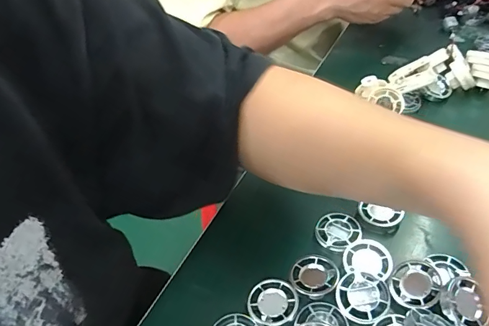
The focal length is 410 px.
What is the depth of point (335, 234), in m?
0.36
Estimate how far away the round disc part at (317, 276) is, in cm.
33.2
